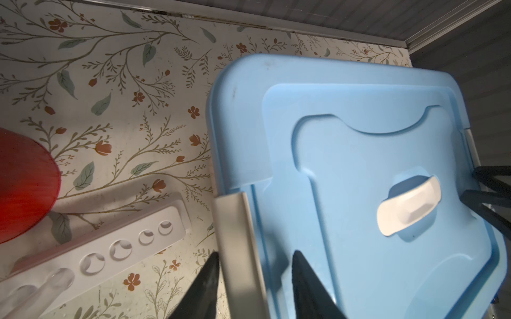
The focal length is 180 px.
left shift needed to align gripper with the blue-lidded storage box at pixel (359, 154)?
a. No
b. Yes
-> a.
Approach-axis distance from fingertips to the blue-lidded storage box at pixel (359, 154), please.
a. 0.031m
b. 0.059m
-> b.
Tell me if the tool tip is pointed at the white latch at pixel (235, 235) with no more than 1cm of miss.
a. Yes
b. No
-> b.
